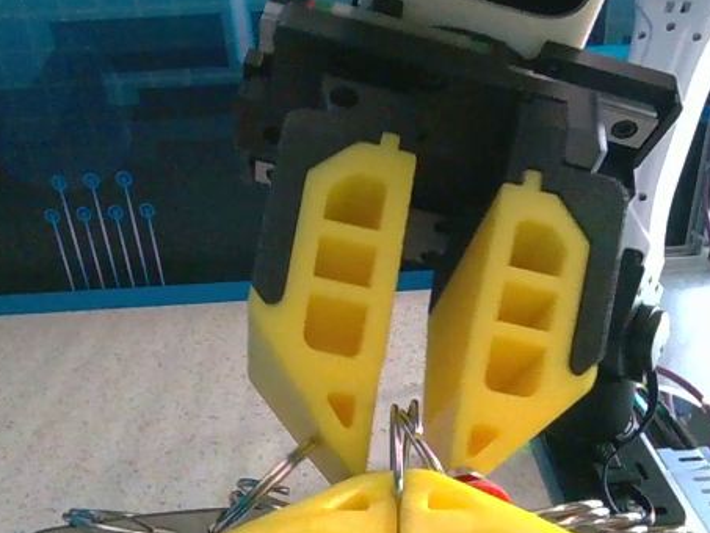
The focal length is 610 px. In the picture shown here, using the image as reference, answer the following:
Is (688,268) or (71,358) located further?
(688,268)

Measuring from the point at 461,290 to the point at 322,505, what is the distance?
64 mm

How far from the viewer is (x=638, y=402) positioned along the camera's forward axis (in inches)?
18.31

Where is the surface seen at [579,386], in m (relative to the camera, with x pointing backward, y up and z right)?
(-0.112, -0.023, 0.042)

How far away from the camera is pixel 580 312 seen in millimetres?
114

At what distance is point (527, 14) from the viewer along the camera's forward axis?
0.125m

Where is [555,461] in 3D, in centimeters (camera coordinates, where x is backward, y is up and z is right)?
(-42.3, -13.9, 14.3)

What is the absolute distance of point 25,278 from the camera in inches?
29.85

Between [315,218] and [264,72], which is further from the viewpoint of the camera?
[264,72]

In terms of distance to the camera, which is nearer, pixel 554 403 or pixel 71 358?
pixel 554 403

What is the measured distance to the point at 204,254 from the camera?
29.24 inches

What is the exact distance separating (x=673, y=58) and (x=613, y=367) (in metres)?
0.200

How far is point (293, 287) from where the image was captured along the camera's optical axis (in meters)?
0.109

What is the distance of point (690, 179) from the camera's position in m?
0.677

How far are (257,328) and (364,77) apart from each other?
0.058m

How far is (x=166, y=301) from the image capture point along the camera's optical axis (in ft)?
2.340

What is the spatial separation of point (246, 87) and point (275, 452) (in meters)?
0.370
